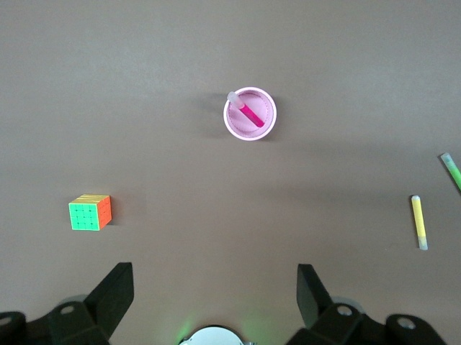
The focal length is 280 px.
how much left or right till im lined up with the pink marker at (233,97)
1.1 centimeters right
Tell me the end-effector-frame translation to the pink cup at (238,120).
2.1 centimeters right, then 13.8 centimeters up, then 40.9 centimeters forward
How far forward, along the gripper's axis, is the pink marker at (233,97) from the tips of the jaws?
30.6 centimeters
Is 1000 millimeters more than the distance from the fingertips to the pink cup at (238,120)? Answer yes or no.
yes
